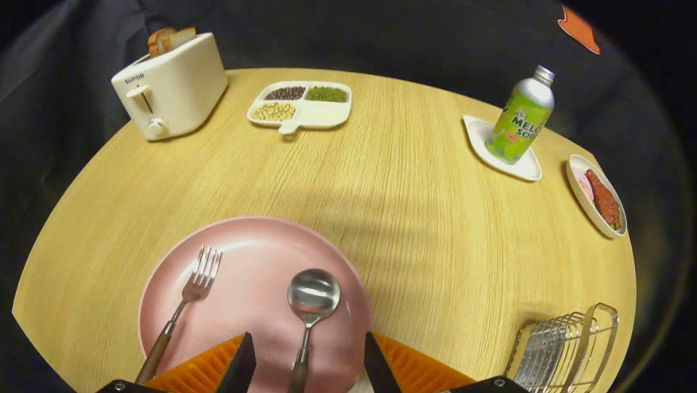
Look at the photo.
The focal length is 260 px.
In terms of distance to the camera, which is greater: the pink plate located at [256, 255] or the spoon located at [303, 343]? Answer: the pink plate
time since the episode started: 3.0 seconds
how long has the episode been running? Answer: 3.0 seconds
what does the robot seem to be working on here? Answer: probably tidying up or setting the table
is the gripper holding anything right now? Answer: it doesn't look like it's gripping anything.
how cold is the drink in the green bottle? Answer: can't tell from a photo
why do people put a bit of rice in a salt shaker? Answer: the rice soaks up moisture so the salt doesn't clump.
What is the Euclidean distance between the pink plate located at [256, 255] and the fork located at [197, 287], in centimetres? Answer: 6.8 centimeters
